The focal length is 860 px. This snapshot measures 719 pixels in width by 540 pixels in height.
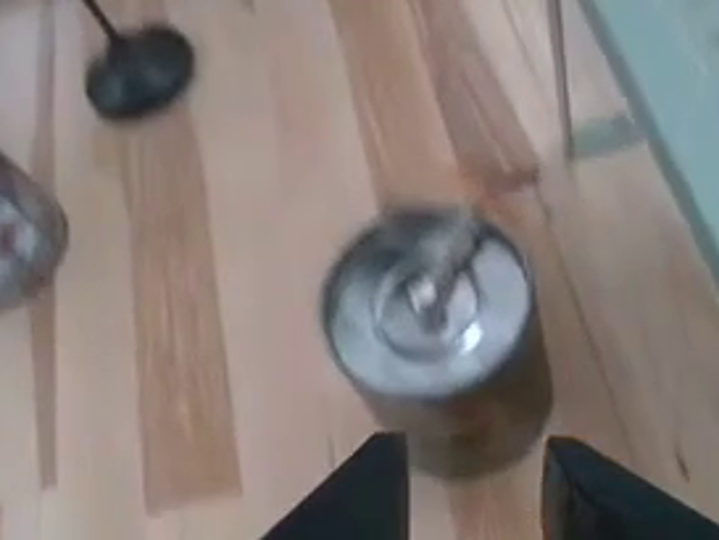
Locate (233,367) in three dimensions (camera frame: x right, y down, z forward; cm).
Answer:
(-5.9, 4.6, 40.5)

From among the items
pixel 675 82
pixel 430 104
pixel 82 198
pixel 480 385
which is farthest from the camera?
pixel 82 198

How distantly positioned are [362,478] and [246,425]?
12.14 inches

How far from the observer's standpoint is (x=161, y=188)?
475 mm

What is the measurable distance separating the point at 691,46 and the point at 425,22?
264mm

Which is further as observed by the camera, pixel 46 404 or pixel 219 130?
pixel 219 130

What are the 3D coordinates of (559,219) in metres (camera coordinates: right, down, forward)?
(0.094, -0.023, 0.398)

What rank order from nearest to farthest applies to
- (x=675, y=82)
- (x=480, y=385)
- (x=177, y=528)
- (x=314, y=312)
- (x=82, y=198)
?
(x=675, y=82) < (x=480, y=385) < (x=177, y=528) < (x=314, y=312) < (x=82, y=198)

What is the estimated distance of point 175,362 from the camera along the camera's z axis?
416mm

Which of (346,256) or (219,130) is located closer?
(346,256)

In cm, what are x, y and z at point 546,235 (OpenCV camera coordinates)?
(8.7, -1.6, 39.5)

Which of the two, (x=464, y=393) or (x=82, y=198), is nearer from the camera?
(x=464, y=393)

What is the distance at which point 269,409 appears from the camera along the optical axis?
0.39 meters

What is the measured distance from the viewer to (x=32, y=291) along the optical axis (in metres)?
0.46

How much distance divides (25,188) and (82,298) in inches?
2.48

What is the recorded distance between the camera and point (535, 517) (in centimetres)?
33.2

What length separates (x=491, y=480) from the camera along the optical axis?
0.34m

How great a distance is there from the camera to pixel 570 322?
0.37 m

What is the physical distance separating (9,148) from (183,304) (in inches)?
6.95

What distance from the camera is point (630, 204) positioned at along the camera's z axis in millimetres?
392

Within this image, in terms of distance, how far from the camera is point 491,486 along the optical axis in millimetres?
344

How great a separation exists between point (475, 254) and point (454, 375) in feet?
0.15

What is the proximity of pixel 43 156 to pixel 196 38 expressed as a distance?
11.5 centimetres
